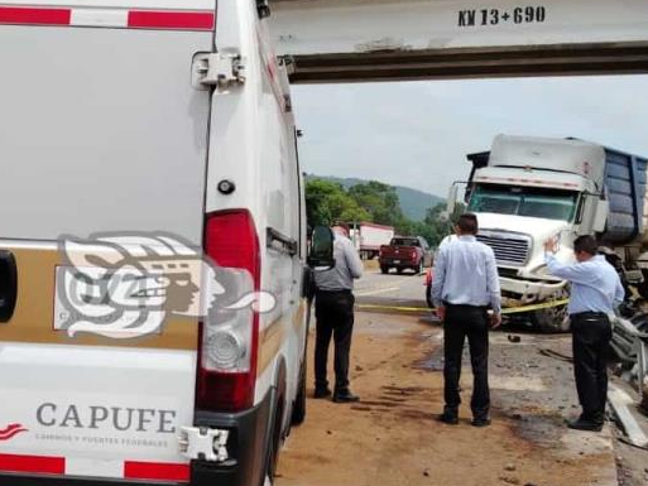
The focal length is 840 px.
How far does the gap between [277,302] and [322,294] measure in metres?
4.83

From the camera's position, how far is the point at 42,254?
2.82 m

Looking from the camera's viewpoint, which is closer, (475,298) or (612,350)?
(475,298)

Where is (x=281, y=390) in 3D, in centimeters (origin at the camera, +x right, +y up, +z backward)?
(-20, -69, -391)

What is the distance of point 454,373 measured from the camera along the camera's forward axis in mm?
7499

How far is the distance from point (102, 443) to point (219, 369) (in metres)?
0.48

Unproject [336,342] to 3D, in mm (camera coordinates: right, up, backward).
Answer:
(126, -1015, -8586)

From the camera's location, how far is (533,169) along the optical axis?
17.3m

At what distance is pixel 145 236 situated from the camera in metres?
2.84

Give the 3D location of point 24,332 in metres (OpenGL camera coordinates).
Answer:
(-1.02, -0.31, -2.82)

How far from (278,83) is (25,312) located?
1.89m

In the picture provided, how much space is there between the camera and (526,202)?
55.3ft

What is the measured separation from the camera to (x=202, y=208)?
284 cm

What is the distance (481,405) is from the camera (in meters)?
7.56

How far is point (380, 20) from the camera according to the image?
15385mm

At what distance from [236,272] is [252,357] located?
299 mm

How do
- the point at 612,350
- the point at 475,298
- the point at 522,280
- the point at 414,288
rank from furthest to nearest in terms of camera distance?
1. the point at 414,288
2. the point at 522,280
3. the point at 612,350
4. the point at 475,298

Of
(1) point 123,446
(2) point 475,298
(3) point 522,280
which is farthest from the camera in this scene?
(3) point 522,280

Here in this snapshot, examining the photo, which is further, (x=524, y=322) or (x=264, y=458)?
(x=524, y=322)

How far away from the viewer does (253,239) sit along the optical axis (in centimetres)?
285

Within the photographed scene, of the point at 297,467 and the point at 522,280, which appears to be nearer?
the point at 297,467

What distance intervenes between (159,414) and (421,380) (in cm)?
737

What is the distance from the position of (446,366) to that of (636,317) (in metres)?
7.24
